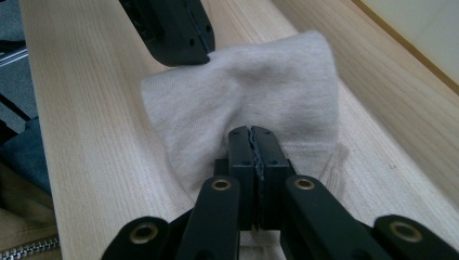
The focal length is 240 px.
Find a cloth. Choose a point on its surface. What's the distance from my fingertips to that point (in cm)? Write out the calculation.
Where the fingertips would meet: at (247, 143), depth ≈ 11.2 cm
Cloth: at (265, 85), depth ≈ 8.8 cm
Forward = object depth - fingertip depth = 8.8 - 11.2 = -2.4 cm
Right of the fingertips ≈ 0.5 cm
Down from the fingertips ≈ -2.3 cm
Total distance = √(forward² + right² + down²) = √((-2.4)² + 0.5² + (-2.3)²) = 3.4 cm
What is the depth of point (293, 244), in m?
0.062
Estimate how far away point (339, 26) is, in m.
0.148
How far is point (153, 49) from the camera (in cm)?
8.9
